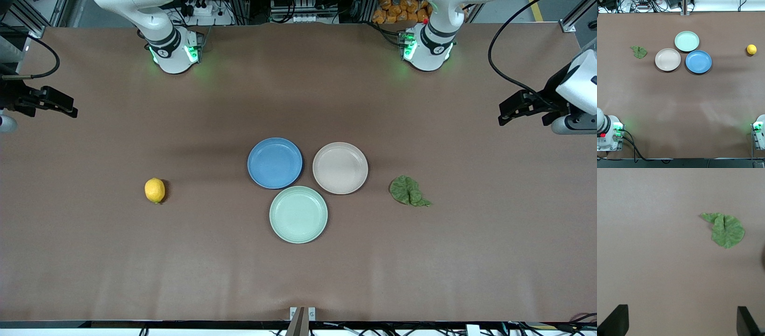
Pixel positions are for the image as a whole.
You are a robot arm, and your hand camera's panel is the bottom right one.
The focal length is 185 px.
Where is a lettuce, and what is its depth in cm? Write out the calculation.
Position in the image: (725, 229)
Opposite edges: (718, 213), (733, 246)
Size in pixels = √((733 − 718)² + (246 − 213)²) = 36 px
Actual size ≈ 12.0 cm
Distance from the camera = focal length × actual size / size in pixels = 185 × 12.0 / 36 = 61.7 cm
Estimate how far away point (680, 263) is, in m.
0.625
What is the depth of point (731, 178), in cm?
57.4
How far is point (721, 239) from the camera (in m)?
0.603
